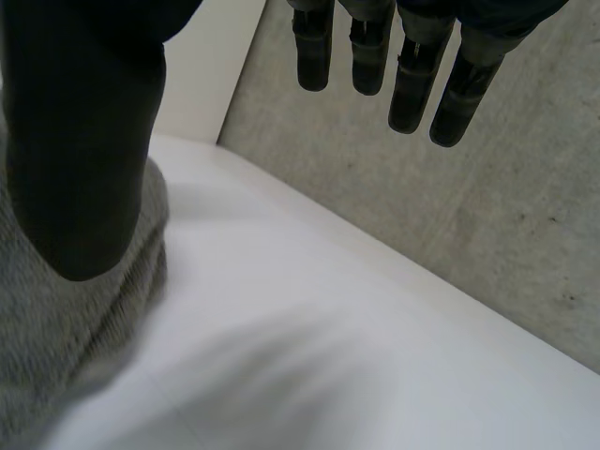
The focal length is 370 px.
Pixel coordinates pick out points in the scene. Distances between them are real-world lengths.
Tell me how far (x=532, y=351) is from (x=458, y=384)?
21.7 centimetres

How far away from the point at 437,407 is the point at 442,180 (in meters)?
0.410

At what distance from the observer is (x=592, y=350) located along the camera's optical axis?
52.5cm

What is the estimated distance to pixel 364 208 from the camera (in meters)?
0.718

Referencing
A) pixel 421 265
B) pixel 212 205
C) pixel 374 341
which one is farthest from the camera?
pixel 421 265

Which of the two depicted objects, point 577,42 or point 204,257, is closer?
point 204,257

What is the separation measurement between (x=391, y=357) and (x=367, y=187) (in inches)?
16.07

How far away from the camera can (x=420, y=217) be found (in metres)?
0.657

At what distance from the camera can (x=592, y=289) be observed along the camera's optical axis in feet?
1.716

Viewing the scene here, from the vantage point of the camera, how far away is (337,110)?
29.29 inches

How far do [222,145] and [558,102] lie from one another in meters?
0.692

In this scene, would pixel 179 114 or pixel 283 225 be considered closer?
pixel 283 225

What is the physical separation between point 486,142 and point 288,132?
398mm

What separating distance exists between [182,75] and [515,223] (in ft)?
2.224

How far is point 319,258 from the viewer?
1.634 feet

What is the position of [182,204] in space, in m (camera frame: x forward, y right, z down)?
(0.469, -0.145, -0.022)

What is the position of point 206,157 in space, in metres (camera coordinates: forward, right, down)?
(0.753, -0.183, -0.132)

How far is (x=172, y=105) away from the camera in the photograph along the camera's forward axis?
776mm

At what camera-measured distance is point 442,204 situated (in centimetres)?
63.6

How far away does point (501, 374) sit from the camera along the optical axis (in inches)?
16.21

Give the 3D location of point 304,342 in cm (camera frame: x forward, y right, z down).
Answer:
(32.5, 0.7, 10.6)

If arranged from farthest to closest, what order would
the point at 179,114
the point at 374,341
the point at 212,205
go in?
1. the point at 179,114
2. the point at 212,205
3. the point at 374,341
